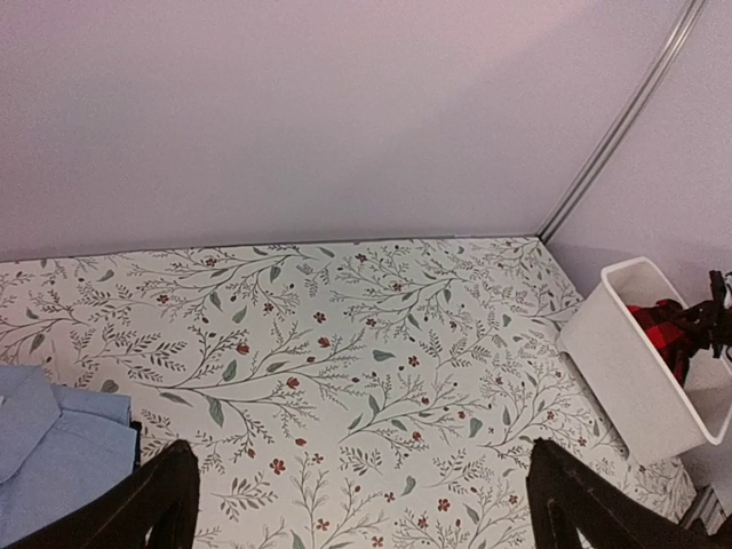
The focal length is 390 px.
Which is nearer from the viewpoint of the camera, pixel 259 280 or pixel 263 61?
pixel 263 61

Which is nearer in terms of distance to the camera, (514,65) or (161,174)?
(161,174)

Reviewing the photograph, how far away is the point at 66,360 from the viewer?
35.8 cm

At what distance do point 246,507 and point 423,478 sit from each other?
20.5 centimetres

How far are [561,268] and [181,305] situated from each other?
2.781ft

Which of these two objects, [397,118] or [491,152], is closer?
[397,118]

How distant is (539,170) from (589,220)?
0.702ft

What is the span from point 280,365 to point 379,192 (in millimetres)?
310

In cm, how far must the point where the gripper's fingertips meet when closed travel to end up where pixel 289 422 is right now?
35.1

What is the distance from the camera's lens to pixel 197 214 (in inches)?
19.96

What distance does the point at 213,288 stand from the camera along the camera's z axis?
1.642 ft

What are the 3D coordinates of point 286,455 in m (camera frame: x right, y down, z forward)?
(-0.082, 0.202, 0.385)

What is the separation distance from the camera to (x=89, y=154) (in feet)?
1.222

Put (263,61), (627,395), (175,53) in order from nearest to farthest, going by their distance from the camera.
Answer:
(175,53), (263,61), (627,395)

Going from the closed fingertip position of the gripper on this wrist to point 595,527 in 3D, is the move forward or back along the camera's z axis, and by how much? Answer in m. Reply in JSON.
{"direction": "back", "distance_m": 0.036}

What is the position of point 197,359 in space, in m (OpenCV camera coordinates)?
(-0.195, 0.107, 0.425)

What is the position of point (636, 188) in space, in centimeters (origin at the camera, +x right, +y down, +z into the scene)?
(59.4, -17.6, 68.9)

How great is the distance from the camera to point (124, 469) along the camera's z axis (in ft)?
0.844

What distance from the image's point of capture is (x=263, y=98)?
1.379 ft

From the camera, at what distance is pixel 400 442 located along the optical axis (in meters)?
0.437

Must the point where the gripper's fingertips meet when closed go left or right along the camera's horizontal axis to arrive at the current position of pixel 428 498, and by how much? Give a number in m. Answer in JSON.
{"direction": "right", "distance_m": 0.076}

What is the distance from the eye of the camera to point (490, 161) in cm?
64.9

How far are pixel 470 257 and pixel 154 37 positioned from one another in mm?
631

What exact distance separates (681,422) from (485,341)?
346 mm

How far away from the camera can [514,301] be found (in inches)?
26.92

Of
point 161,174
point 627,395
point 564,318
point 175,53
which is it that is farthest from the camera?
point 564,318

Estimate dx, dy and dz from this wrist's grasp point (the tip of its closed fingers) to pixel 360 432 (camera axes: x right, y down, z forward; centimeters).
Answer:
(-0.2, 14.0, 33.8)
